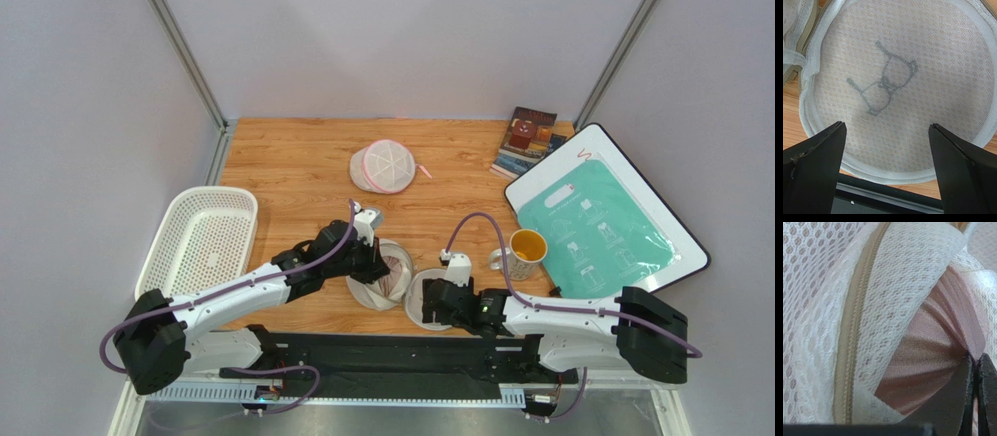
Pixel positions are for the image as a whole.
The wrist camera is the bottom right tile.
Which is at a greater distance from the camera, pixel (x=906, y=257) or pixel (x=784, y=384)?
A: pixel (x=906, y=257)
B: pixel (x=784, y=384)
B: pixel (x=784, y=384)
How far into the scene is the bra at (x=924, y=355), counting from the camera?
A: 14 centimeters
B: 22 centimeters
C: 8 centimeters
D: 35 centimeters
A: 14 centimeters
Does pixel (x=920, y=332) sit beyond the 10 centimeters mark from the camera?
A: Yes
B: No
A: Yes
